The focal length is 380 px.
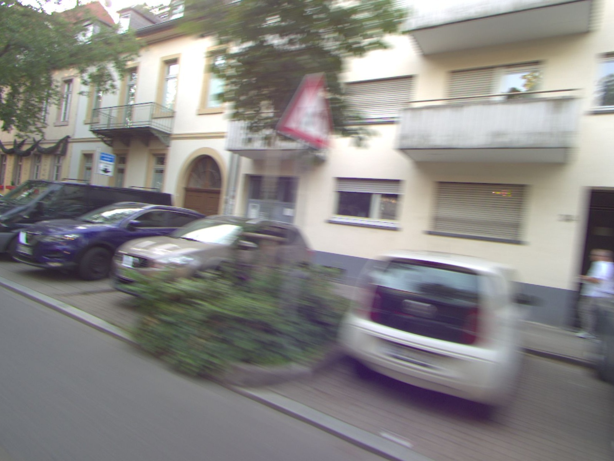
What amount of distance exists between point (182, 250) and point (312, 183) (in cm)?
616

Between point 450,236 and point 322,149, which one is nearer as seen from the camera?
point 322,149

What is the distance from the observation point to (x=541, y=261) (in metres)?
8.02

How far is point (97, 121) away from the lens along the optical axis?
18802 millimetres

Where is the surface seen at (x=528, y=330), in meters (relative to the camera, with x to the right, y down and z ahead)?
(4.44, 1.92, 7.31)

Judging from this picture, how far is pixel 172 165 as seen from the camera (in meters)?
15.4

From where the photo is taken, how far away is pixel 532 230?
8181mm

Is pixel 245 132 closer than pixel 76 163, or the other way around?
pixel 245 132

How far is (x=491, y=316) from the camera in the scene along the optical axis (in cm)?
332

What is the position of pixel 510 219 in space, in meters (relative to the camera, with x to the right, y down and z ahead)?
(4.71, -0.25, 8.52)

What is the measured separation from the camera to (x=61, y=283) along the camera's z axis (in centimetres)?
750

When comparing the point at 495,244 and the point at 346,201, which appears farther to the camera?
the point at 346,201

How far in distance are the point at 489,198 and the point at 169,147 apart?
1220cm

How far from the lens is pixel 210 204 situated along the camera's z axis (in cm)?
1442

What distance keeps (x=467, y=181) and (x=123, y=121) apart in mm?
16092

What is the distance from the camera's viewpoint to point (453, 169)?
924 cm

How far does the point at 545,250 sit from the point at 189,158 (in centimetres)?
1226

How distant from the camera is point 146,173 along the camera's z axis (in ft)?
53.9

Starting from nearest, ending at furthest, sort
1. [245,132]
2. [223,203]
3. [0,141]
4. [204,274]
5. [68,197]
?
[204,274] < [245,132] < [68,197] < [223,203] < [0,141]

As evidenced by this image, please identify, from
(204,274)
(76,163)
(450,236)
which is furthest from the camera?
(76,163)

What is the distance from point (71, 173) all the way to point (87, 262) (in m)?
14.7

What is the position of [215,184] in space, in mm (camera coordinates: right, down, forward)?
(-3366, -1622, 14300)

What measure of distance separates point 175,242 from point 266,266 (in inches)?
67.8
